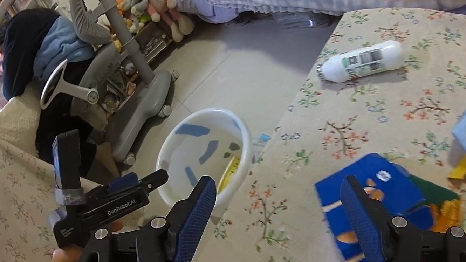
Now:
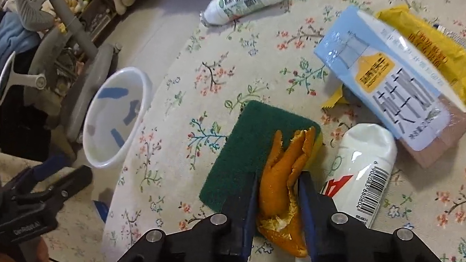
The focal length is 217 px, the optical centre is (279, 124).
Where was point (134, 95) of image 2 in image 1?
[216, 135]
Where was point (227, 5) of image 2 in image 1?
[352, 66]
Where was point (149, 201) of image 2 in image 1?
[269, 261]
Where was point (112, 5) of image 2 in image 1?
[168, 31]
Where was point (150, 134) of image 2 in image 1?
[266, 190]
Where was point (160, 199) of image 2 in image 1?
[285, 260]
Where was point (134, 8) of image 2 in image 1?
[191, 37]
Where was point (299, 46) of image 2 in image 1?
[423, 118]
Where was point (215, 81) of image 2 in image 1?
[348, 145]
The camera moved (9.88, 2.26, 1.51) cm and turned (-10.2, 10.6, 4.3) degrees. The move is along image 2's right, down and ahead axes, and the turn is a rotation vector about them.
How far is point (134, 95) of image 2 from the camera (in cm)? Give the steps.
Same point in image 1: (216, 135)
Lens distortion: too large to triangulate
Depth by eye ≈ 37.8 cm
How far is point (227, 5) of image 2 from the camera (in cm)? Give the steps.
Same point in image 1: (352, 66)
Lens distortion: too large to triangulate
Depth by eye ≈ 22.9 cm
